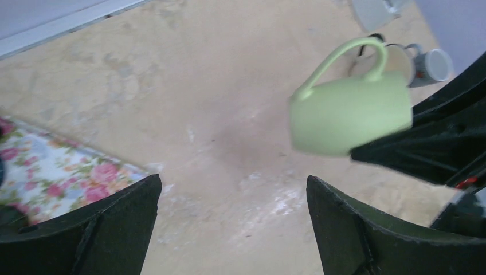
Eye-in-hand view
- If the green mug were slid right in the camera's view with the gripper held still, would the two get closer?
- no
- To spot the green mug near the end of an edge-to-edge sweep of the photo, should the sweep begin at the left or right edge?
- left
